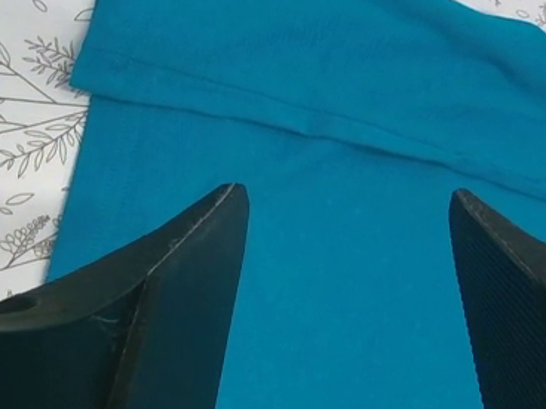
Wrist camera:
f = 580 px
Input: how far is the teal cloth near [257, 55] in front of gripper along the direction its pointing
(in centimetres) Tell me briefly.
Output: Estimated 11.4 centimeters.
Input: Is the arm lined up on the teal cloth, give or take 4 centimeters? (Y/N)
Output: N
